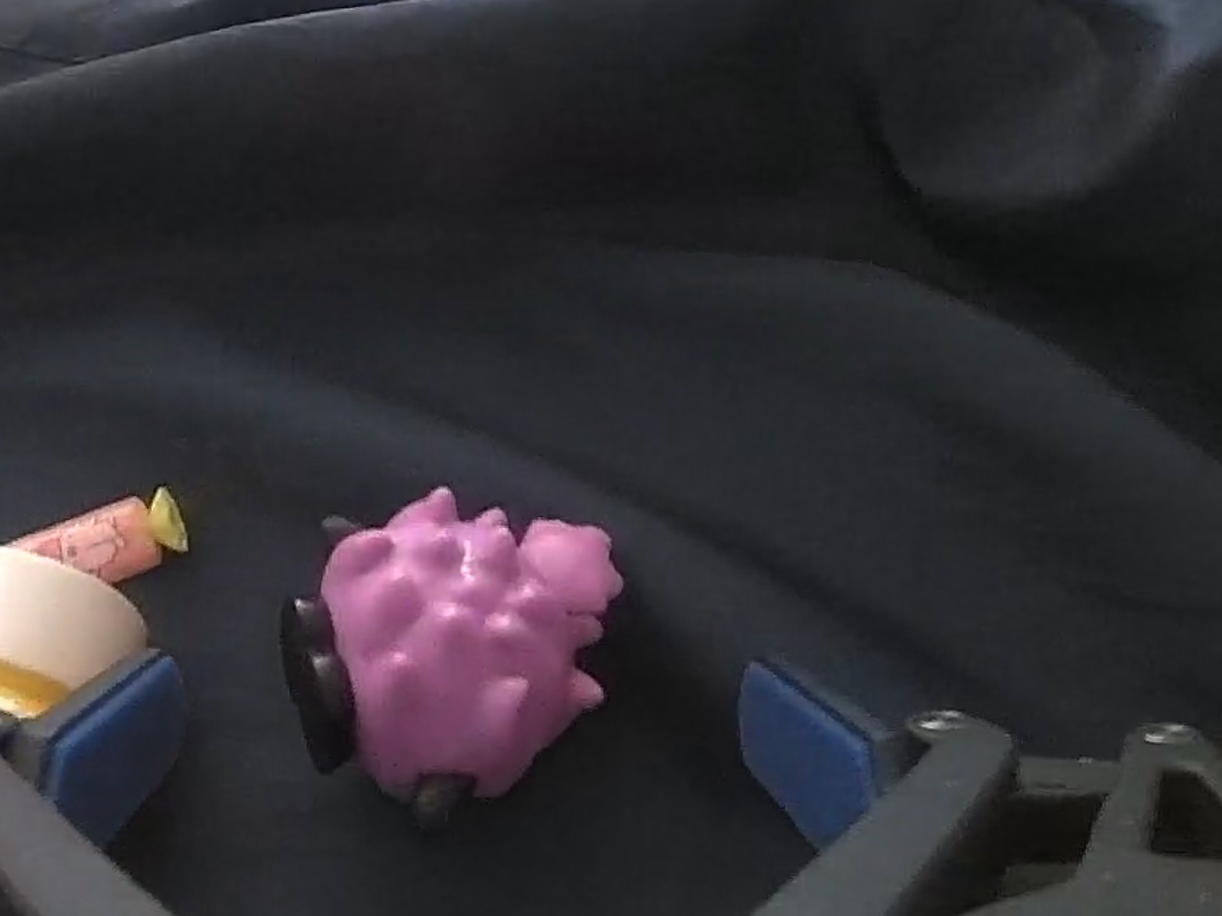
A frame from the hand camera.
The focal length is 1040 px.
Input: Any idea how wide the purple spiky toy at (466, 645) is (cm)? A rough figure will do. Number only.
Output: 6
